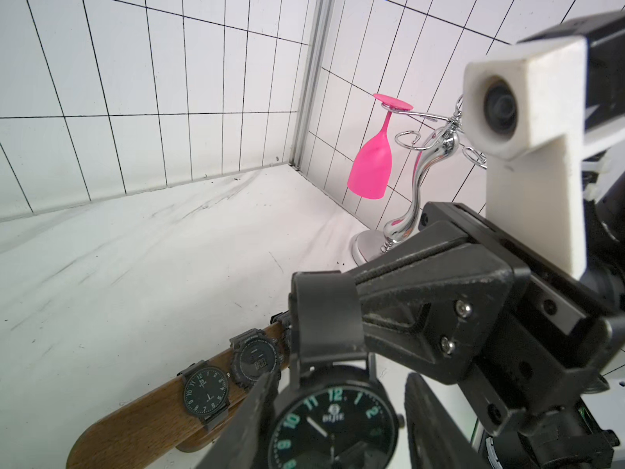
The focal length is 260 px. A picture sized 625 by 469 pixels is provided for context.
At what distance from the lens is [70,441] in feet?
0.91

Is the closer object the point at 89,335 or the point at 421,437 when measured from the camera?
the point at 421,437

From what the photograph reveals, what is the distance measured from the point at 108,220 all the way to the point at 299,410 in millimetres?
534

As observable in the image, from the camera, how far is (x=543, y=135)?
0.08 metres

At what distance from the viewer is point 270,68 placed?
66.0 cm

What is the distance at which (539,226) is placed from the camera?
0.333 feet

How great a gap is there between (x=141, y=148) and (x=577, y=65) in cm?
65.9

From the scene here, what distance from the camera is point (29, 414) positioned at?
0.28 m

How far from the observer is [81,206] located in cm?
48.8

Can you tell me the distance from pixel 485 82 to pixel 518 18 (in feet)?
1.71

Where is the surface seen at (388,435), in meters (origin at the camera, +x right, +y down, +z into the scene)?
(0.022, 0.055, 0.074)

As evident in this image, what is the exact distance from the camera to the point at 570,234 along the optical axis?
0.09 meters

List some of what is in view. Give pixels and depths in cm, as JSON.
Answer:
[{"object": "stand", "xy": [143, 426], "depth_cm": 22.9}, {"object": "round-faced watch", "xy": [206, 392], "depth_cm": 25.2}]

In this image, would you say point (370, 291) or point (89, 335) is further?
point (89, 335)

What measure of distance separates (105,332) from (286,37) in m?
0.65

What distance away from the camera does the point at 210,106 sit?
0.61 meters

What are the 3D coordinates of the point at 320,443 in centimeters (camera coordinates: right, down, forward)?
(0.3, 5.6, 7.5)

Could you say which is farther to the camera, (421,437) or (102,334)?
(102,334)
